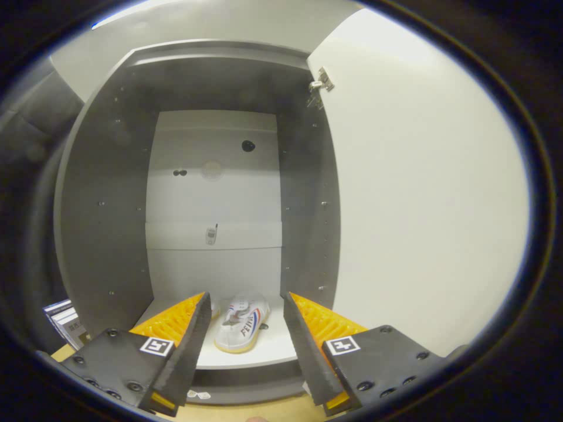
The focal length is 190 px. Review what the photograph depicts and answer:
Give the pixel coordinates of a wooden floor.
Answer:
[237, 410]

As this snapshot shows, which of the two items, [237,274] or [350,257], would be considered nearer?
[350,257]

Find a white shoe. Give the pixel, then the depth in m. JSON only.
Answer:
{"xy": [241, 324], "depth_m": 0.257}

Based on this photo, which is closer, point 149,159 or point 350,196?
point 350,196

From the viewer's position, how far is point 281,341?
0.252 m

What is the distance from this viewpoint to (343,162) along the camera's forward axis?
0.770 ft

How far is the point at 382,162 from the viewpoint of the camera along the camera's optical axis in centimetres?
17.2

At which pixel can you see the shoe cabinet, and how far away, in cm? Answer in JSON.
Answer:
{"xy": [108, 223], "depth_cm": 20.5}

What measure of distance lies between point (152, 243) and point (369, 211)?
1.446 ft

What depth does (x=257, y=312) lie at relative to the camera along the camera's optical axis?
0.310 meters

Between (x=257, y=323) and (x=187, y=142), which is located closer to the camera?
(x=257, y=323)

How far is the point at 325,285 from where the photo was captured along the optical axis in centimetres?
27.7

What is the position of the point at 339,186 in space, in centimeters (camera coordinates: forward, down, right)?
(25.2, -3.8, 7.9)

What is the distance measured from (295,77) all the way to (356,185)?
293mm

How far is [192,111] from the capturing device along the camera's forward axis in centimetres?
43.4

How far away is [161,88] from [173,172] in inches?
9.63

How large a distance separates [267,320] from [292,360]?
136 millimetres

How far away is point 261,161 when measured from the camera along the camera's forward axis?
0.490 meters

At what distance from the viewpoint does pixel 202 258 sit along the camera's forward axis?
1.352 ft

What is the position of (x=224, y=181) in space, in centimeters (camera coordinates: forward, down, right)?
(45.1, -8.4, -13.6)
